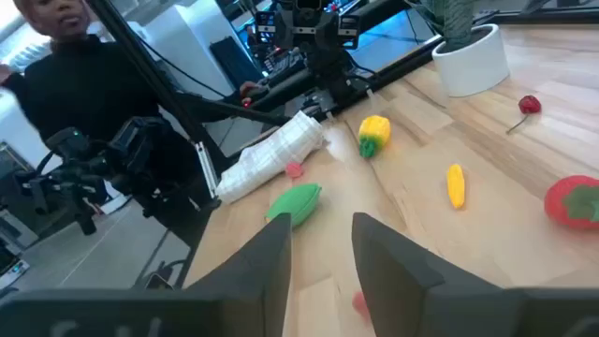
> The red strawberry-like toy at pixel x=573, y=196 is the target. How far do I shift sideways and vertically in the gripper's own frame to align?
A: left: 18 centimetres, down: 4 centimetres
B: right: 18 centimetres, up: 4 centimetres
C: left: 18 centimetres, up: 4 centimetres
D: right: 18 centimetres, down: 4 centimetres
D
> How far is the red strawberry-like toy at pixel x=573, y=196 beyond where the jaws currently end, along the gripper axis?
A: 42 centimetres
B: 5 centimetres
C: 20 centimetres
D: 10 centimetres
D
